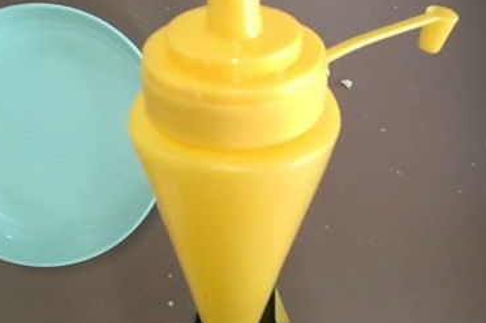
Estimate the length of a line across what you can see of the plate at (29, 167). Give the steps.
True span ≈ 19.8 cm
Edges: (15, 5), (41, 265)
Span in pixels = √((41 - 15)² + (265 - 5)²) = 261 px
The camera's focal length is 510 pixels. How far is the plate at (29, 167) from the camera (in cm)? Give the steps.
Distance = focal length × true span / span in pixels = 510 × 19.8 / 261 = 38.7 cm
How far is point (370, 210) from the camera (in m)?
0.403
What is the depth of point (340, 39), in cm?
39.7
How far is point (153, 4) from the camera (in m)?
0.396
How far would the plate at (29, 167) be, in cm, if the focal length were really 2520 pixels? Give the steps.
Distance = focal length × true span / span in pixels = 2520 × 19.8 / 261 = 191.2 cm
